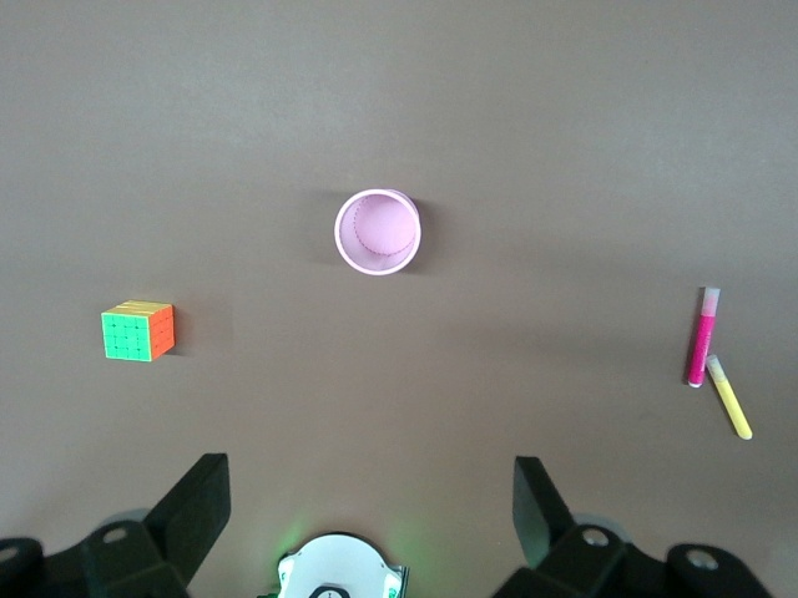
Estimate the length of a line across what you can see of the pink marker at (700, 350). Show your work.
Physical span ≈ 13.0 cm
Edges: (693, 387), (713, 288)
Span in the image = √((713 − 693)² + (387 − 288)²) = 101 px
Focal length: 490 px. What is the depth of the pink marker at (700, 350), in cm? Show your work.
Distance from the camera = focal length × physical span / span in the image = 490 × 13.0 / 101 = 63.1 cm
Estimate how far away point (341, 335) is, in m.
0.64
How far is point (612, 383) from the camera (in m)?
0.64
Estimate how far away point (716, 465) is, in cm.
65.8
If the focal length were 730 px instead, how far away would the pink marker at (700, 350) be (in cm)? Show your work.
Distance from the camera = focal length × physical span / span in the image = 730 × 13.0 / 101 = 94.0 cm
